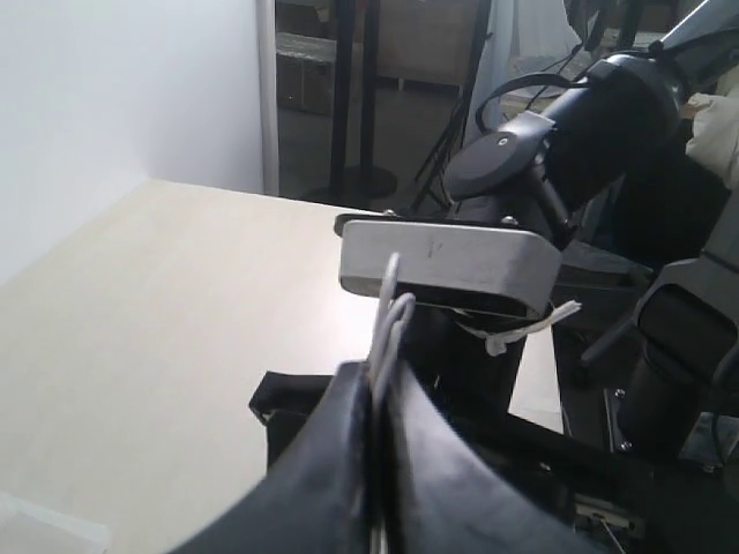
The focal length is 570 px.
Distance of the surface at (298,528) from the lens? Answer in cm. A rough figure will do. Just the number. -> 6
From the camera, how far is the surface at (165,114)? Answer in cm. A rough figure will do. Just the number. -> 108
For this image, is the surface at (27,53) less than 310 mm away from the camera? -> no
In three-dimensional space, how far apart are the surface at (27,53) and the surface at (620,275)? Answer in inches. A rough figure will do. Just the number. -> 75
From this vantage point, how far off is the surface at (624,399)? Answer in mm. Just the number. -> 562
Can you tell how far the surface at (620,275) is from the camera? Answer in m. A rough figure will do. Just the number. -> 2.04
